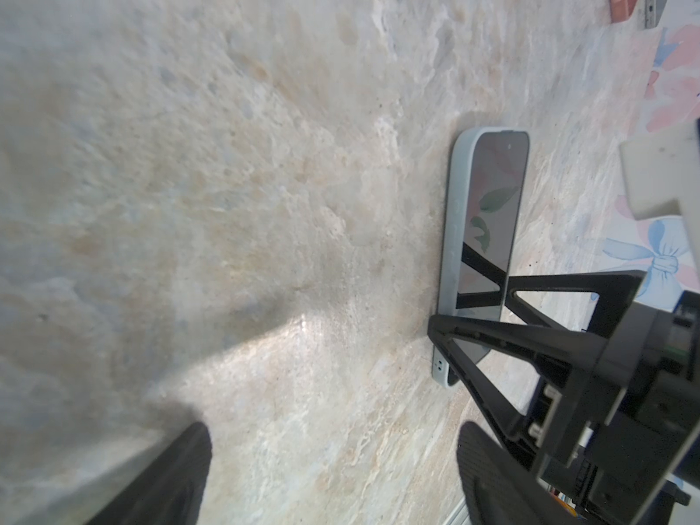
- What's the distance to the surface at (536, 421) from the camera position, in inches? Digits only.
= 5.4
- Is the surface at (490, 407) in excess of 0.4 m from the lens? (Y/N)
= N
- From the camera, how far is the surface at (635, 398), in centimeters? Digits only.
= 11.7
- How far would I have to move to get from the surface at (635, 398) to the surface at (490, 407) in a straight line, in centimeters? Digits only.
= 5.4
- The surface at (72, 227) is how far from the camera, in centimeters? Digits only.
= 6.3
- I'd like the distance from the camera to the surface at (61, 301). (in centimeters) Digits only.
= 6.4
